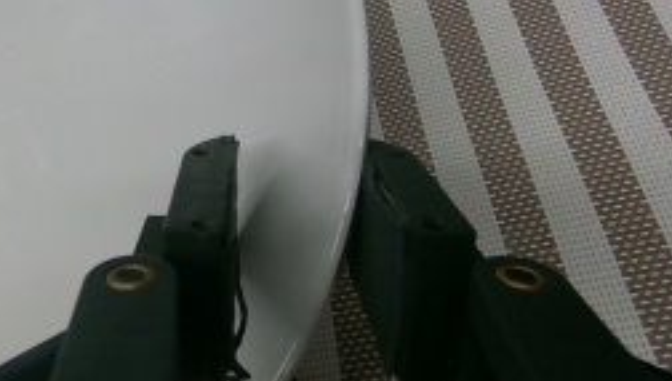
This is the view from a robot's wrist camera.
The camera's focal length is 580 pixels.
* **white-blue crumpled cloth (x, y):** Not found
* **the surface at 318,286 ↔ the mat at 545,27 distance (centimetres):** 12.6
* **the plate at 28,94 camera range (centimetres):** 12.8
